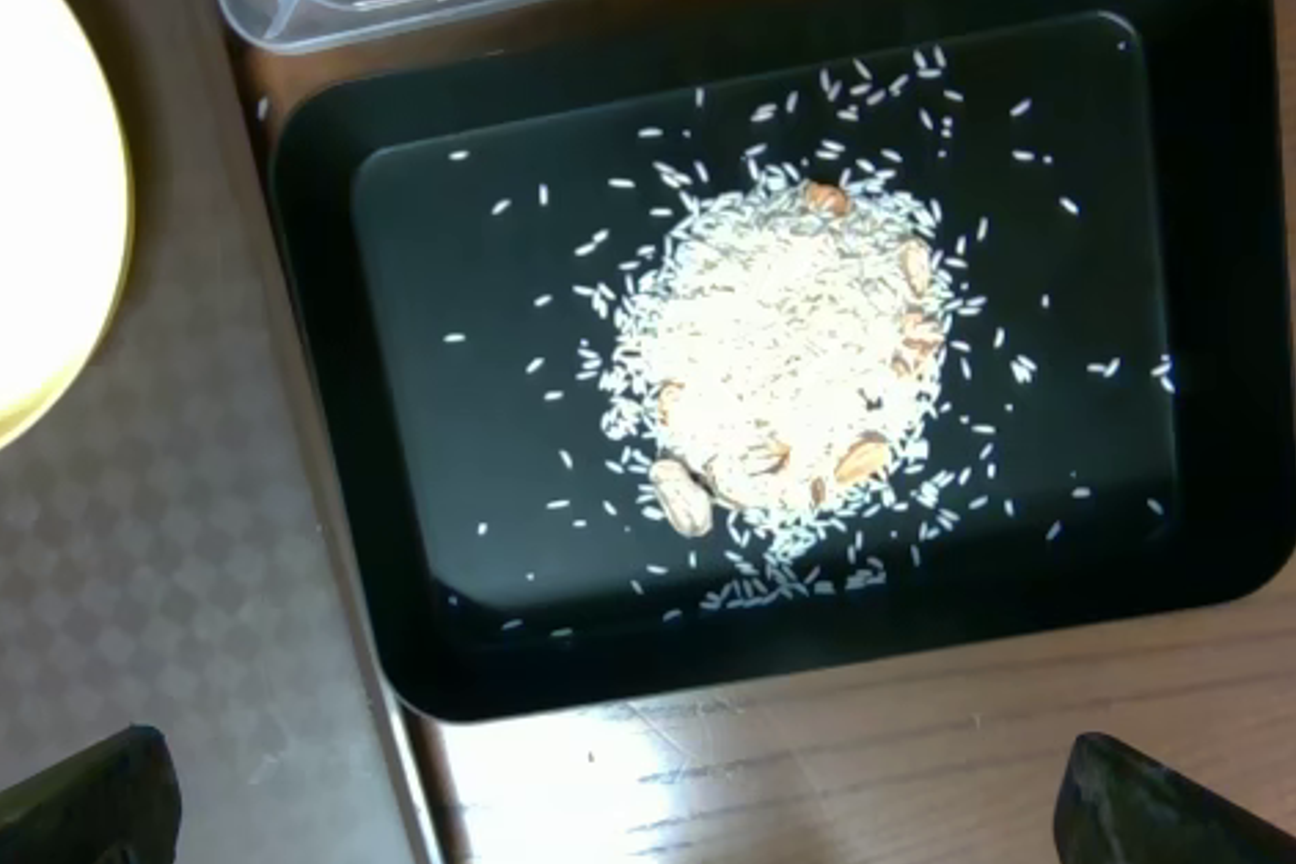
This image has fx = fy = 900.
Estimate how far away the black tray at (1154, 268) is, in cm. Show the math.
True size ≈ 27.9 cm
Edges: (325, 409), (1282, 261)
Size in the image = sqrt((1282 - 325)^2 + (409 - 261)^2) = 968 px
Distance = focal length * true size / size in the image = 900 * 27.9 / 968 = 25.9 cm
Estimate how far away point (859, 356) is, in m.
0.284
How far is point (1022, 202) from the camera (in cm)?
27.6
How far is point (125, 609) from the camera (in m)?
0.304
